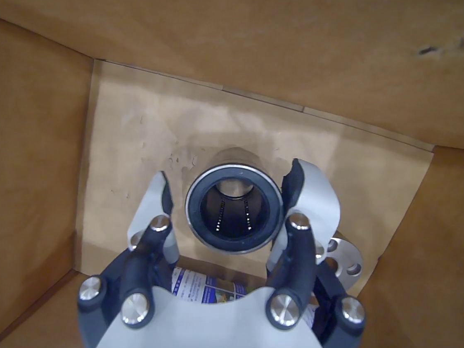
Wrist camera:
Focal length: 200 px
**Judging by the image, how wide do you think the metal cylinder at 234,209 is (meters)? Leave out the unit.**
0.049

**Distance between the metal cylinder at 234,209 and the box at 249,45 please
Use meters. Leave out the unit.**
0.092

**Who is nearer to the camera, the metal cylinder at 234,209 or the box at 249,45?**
box

